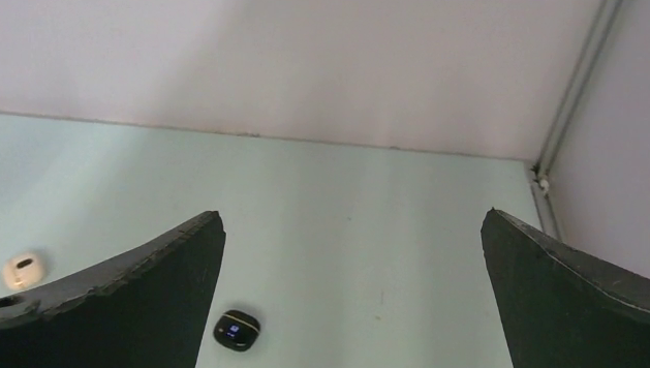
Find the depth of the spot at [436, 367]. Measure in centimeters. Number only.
53.2
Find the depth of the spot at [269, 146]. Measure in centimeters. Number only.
83.6
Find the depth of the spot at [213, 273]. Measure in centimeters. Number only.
14.5
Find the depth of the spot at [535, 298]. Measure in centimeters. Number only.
10.5
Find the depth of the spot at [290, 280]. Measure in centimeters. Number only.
62.4
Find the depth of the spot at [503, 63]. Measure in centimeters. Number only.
69.1
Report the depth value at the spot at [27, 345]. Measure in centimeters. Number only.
6.4
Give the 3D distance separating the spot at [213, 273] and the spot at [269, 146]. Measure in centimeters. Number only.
70.2
